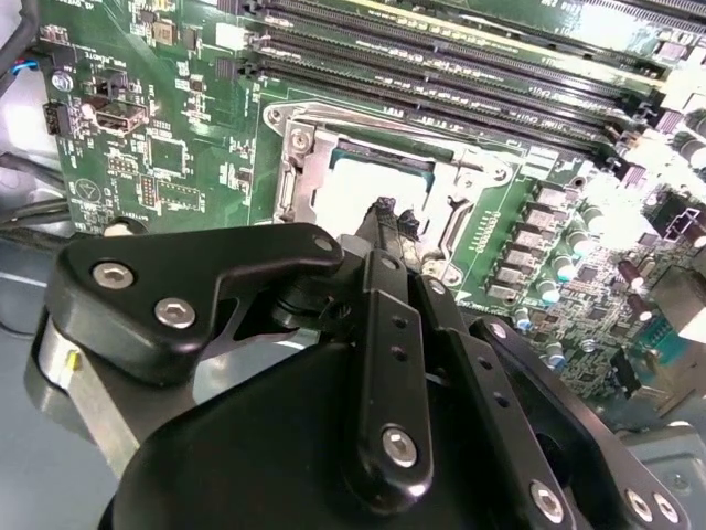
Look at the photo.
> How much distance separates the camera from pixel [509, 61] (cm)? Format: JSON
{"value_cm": 15.2}
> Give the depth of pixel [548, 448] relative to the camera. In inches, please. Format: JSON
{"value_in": 3.7}
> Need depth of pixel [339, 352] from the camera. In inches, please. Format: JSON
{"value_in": 3.4}
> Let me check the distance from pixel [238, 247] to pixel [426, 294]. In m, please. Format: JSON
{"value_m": 0.052}
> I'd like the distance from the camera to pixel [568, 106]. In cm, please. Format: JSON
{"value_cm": 15.8}
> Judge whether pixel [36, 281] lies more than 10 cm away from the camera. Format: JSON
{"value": true}
